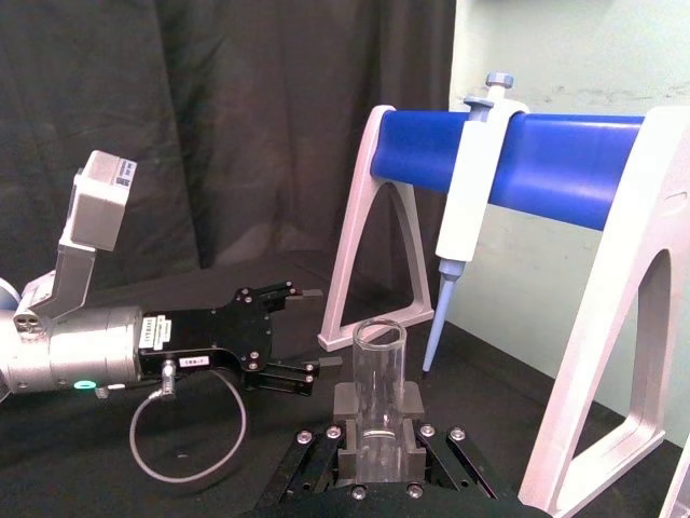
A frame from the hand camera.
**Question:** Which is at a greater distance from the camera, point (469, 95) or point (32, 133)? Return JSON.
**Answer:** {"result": "point (469, 95)"}

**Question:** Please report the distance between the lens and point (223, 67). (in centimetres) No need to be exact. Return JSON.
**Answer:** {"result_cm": 67}

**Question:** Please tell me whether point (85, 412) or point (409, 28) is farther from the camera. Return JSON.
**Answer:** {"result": "point (409, 28)"}

